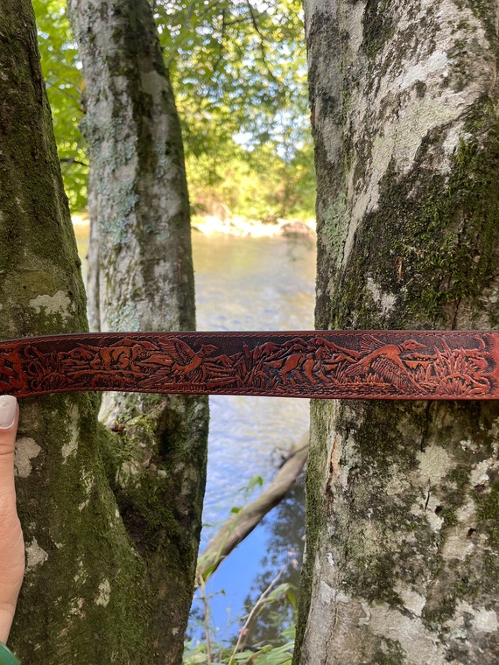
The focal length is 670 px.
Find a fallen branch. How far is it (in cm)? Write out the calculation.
Position in the image: (250, 513)
Edges: (196, 583), (306, 432)
Apparent size = √((306 − 196)² + (583 − 432)²) = 187 px
Actual size ≈ 50.0 cm
Depth = focal length × actual size / apparent size = 670 × 50.0 / 187 = 179.1 cm
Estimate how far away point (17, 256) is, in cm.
82.3
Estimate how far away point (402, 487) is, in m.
0.80
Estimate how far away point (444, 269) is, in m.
0.79
